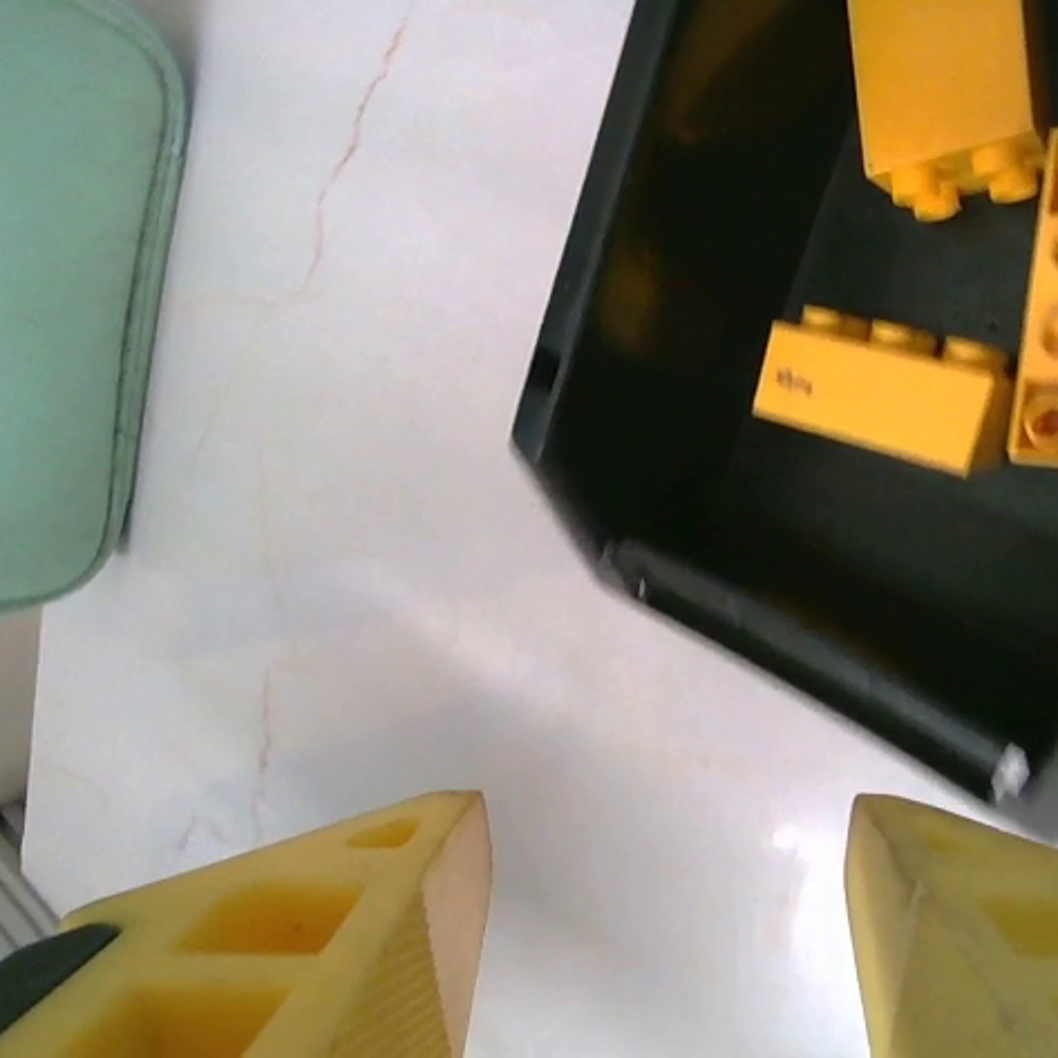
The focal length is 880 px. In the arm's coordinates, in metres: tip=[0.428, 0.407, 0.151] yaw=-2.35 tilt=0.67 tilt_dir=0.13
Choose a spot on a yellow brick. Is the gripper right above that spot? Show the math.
Yellow brick: at (945, 52)
Spot straight below the gripper: (924, 657)
Gap right in the image ≈ 0.001 m
Gap up in the image ≈ 0.117 m
Image right, in the arm's axes = (cos(yaw), sin(yaw)) = (cos(-2.35), sin(-2.35)) = (-0.703, -0.711)
Image up, in the arm's axes = (-sin(yaw), cos(yaw)) = (0.711, -0.703)
Move = gap right × image right + gap up × image up = 0.001 × (-0.703, -0.711) + 0.117 × (0.711, -0.703) = (0.082, -0.083) m
New position = tip + move = (0.428, 0.407) + (0.082, -0.083) = (0.510, 0.324) m
Distance to move = √(0.082² + (-0.083)²) = 0.117 m
Lined up (within 0.02 m)? 0.117 ≥ 0.02, so no
